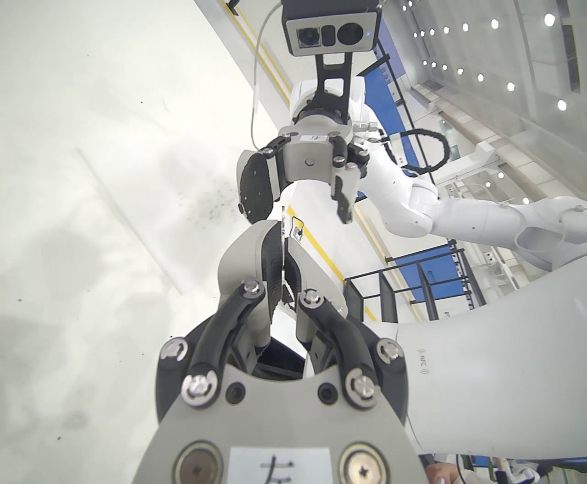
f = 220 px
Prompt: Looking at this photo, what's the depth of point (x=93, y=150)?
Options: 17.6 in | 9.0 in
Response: 9.0 in

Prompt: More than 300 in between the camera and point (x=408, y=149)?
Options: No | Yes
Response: No

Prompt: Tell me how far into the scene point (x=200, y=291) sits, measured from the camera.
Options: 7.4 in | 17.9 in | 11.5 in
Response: 11.5 in

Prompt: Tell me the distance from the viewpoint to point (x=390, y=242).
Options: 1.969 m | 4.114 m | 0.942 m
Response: 4.114 m

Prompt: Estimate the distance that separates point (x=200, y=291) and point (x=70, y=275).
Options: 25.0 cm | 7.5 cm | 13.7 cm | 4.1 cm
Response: 13.7 cm

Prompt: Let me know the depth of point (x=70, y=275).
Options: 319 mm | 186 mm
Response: 186 mm

